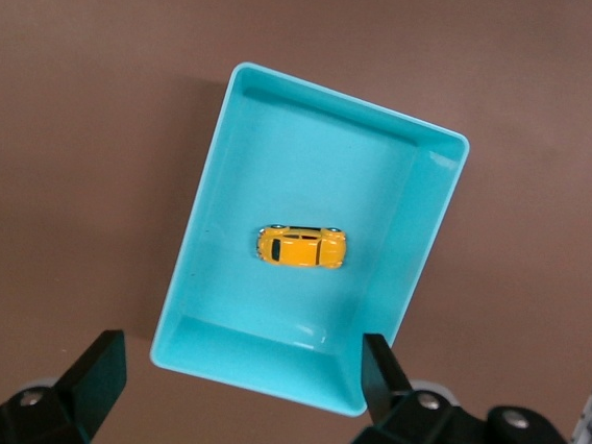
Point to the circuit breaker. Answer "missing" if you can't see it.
missing
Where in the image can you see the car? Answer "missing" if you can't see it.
(301, 246)
